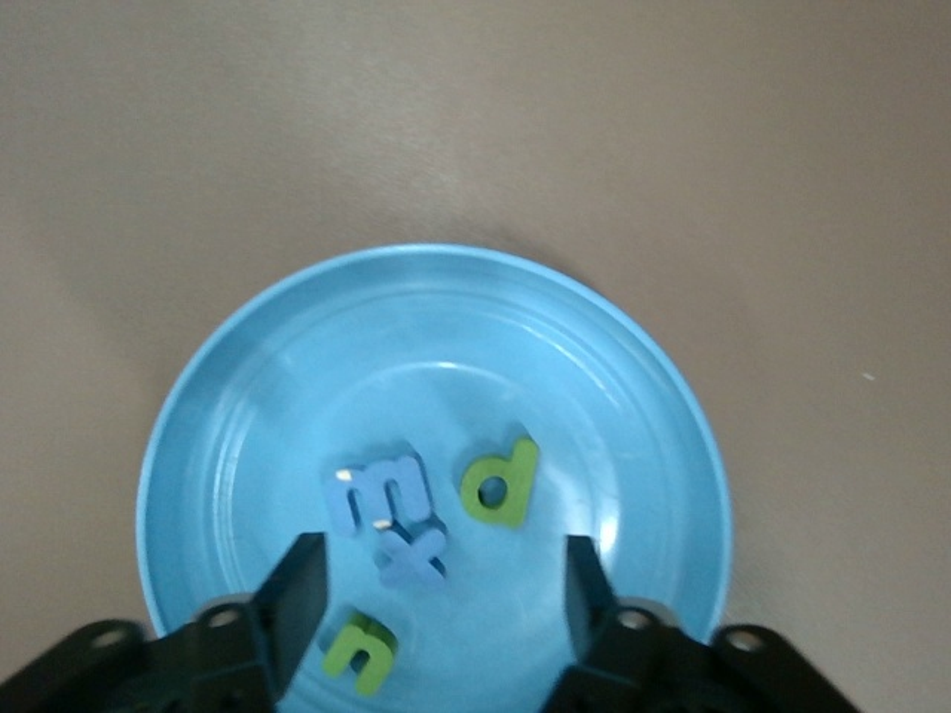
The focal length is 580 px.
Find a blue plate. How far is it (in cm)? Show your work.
Pixel: (434, 355)
Endpoints: (141, 479), (724, 479)
Apparent span = 724 - 141 = 583 px
Real span: about 19.2 cm
Distance = focal length * real span / apparent span = 580 * 19.2 / 583 = 19.1 cm
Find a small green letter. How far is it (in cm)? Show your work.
Pixel: (497, 483)
Endpoints: (466, 472), (532, 485)
Apparent span = sqrt((532 - 466)^2 + (485 - 472)^2) = 67 px
Real span: about 2.4 cm
Distance = focal length * real span / apparent span = 580 * 2.4 / 67 = 20.8 cm
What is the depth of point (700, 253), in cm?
20.8
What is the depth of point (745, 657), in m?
0.099
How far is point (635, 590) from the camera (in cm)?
20.5
